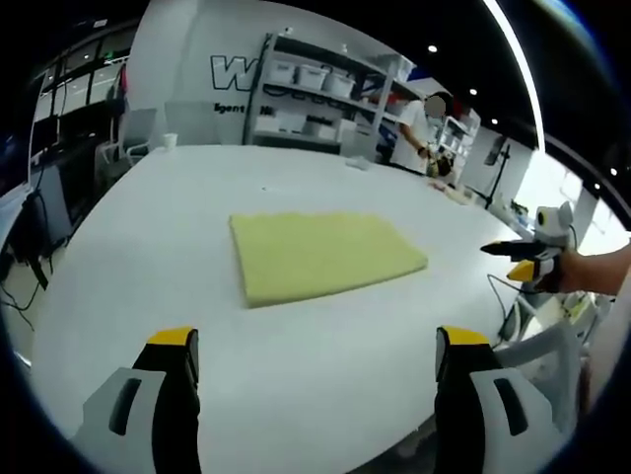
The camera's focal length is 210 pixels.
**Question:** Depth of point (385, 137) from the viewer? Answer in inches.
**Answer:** 125.4 in

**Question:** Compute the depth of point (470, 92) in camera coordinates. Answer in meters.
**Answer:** 3.038 m

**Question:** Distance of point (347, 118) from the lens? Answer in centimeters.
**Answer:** 278.7 cm

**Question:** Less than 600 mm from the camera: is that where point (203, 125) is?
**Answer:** no

